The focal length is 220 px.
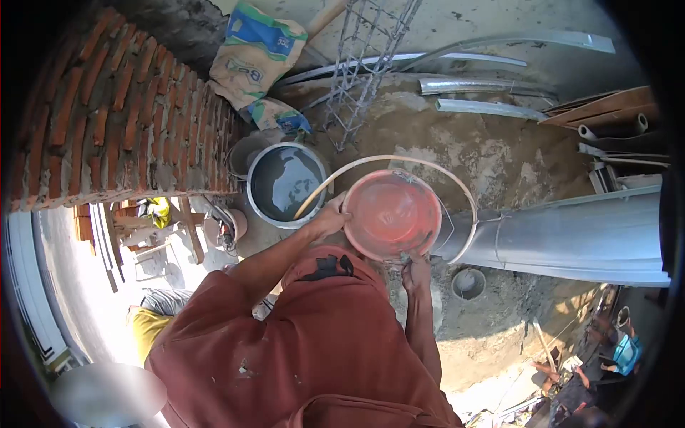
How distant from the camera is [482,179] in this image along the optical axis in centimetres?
128.4

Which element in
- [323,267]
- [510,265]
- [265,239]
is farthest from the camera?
[265,239]

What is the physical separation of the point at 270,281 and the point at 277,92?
126.6 centimetres

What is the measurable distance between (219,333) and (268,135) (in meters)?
1.189

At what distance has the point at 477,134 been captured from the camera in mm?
1078

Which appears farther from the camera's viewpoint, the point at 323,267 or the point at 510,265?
the point at 510,265

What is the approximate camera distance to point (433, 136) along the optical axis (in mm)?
1220

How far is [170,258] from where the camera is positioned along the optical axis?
56.67 inches

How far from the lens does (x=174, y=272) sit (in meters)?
1.448

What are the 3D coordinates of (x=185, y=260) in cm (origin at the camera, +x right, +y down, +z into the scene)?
(-123.9, 31.4, 141.1)

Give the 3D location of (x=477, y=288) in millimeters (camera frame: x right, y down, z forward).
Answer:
(946, 472, 1260)

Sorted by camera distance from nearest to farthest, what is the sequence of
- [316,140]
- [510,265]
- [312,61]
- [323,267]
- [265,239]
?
[323,267], [510,265], [312,61], [316,140], [265,239]

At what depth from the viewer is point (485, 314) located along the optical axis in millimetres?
1226

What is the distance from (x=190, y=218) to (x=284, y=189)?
2.013ft

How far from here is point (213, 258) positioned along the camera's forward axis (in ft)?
4.547

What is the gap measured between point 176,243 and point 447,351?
94.75 inches

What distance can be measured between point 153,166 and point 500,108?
4.386ft

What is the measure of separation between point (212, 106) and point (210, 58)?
10.48 inches

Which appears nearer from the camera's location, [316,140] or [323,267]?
[323,267]

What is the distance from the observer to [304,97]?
1.141 m

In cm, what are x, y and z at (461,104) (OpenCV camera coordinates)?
(46.8, -45.4, 67.2)

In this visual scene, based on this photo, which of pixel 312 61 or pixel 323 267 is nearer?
pixel 323 267

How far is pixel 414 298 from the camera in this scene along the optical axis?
47.1 centimetres
